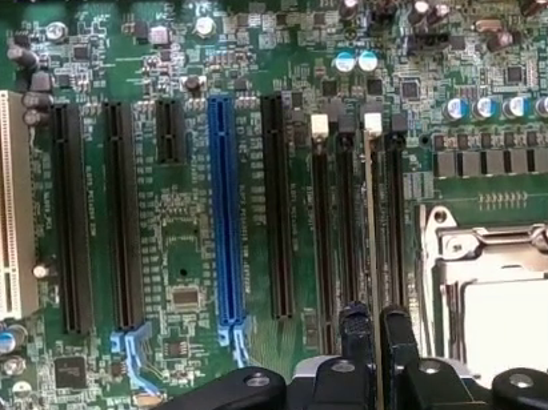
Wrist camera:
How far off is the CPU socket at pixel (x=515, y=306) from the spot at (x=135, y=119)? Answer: approx 174 millimeters
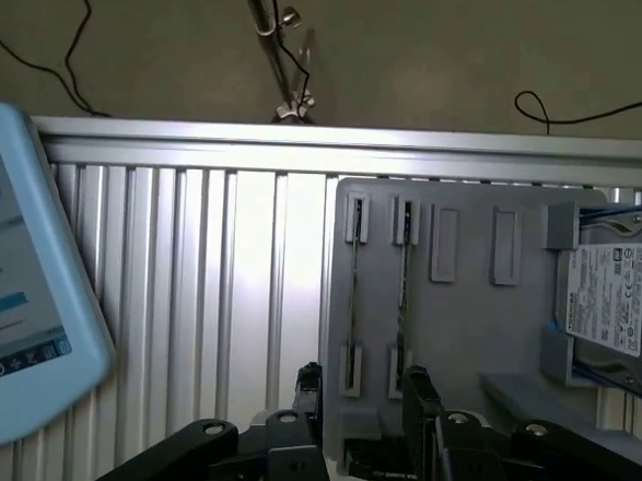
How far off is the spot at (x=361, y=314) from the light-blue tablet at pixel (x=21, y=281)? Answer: approx 243 millimeters
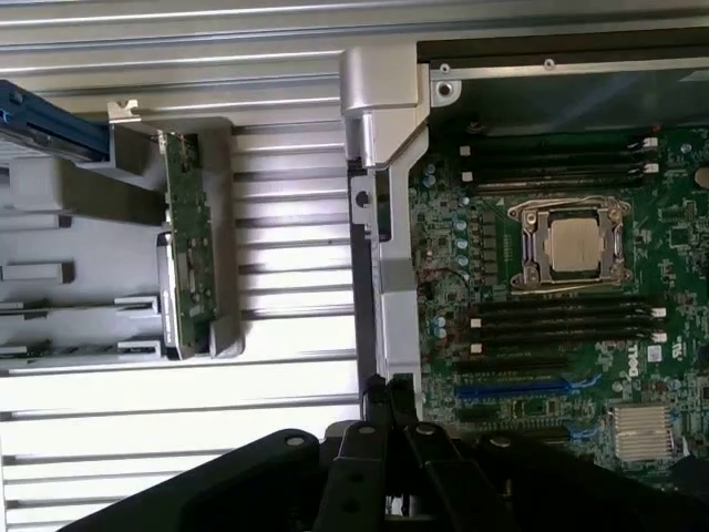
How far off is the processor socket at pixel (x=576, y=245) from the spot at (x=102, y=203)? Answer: approx 350 millimeters
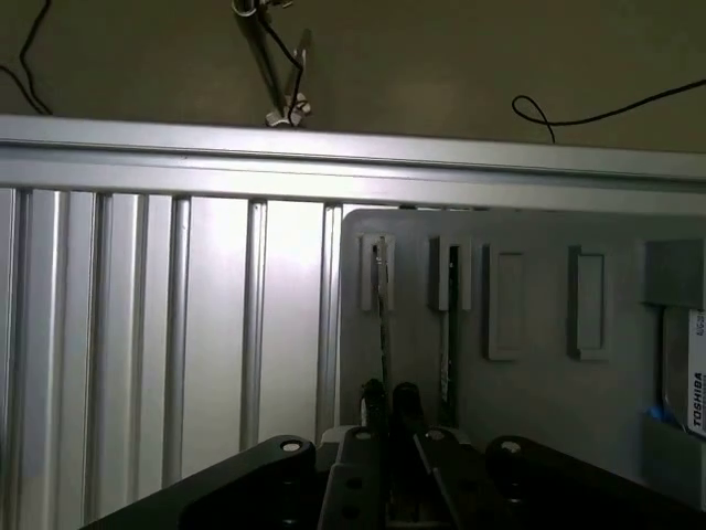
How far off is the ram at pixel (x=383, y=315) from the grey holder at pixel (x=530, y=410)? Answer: approx 93 millimeters
